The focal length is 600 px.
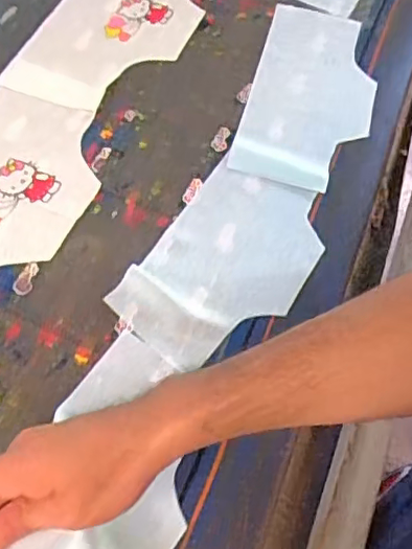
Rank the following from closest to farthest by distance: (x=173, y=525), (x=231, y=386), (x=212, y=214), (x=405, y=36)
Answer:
(x=231, y=386) → (x=173, y=525) → (x=212, y=214) → (x=405, y=36)

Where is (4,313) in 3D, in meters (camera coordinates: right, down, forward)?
(-0.181, 0.035, 0.541)

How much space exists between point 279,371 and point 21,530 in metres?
0.19

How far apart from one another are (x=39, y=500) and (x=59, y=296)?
222 millimetres

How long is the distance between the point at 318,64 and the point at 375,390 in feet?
1.52

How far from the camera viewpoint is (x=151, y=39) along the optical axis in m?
0.74

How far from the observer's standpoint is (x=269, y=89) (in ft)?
2.28

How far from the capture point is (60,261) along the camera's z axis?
574 mm

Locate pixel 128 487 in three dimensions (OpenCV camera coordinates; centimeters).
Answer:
(-5.0, 13.6, 38.1)

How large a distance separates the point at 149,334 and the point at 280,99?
0.32m

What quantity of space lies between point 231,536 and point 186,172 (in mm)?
357

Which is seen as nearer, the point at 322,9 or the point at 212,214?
the point at 212,214

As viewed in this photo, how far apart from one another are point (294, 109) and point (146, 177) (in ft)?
0.62

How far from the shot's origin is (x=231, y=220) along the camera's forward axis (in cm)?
60.5

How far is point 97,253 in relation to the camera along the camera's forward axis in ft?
1.90

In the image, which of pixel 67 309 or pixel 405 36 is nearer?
pixel 67 309

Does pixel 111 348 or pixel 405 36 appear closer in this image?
pixel 111 348

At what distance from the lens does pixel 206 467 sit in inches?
18.47

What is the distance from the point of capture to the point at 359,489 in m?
0.45

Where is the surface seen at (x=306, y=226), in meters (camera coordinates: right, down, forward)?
(0.101, -0.048, 0.605)

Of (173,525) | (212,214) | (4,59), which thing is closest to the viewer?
(173,525)

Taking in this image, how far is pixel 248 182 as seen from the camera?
62.3cm

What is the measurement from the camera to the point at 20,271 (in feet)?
1.84
